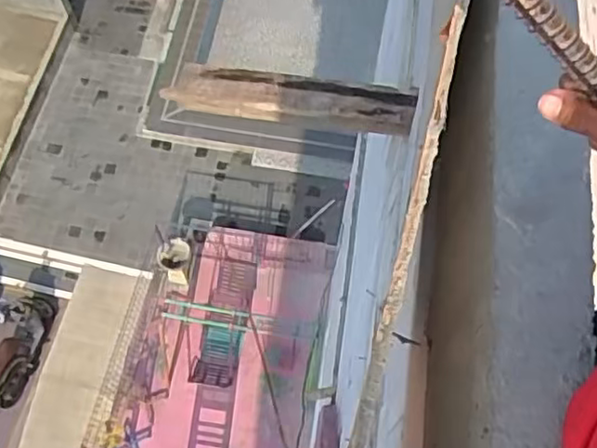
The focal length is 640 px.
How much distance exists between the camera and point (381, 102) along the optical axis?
1.576 meters

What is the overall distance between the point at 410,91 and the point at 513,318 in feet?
3.785

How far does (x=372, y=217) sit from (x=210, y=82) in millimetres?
669

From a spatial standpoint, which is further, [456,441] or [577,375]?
[456,441]

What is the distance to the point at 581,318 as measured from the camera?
543mm

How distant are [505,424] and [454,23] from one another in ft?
1.362

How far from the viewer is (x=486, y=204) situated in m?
0.622

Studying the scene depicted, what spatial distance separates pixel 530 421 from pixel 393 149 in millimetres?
1303

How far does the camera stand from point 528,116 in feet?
2.057

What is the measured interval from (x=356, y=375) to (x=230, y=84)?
111.5cm

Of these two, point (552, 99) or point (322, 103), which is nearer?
point (552, 99)

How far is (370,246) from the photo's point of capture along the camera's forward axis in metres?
1.921

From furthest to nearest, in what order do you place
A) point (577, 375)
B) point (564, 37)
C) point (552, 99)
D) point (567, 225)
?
point (567, 225)
point (577, 375)
point (552, 99)
point (564, 37)

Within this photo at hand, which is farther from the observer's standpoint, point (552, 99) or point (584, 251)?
point (584, 251)

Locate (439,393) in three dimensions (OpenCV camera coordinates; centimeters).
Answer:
(15.5, 18.6, 70.1)

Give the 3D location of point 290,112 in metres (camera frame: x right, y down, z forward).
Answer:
(-0.020, -0.277, 1.584)

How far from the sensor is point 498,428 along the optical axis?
0.506 metres

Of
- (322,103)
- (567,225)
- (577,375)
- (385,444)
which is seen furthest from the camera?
(322,103)

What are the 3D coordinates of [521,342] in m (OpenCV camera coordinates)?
(0.187, 0.099, 0.535)

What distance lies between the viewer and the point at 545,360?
0.529 m

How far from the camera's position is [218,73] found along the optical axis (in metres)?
1.606

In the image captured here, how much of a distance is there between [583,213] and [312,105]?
105.4 cm

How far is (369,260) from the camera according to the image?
188.9 centimetres
